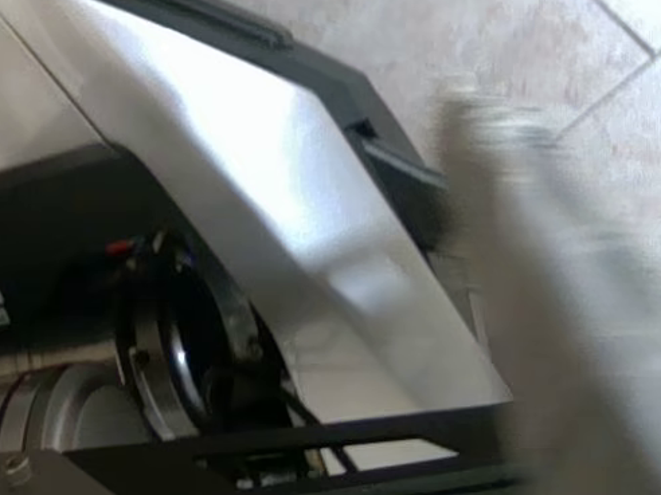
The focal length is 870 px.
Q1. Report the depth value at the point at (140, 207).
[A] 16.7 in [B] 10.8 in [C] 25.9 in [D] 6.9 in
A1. [A] 16.7 in

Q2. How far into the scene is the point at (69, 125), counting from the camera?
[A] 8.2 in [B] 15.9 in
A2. [B] 15.9 in

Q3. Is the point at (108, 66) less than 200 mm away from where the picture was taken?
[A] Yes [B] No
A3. [B] No

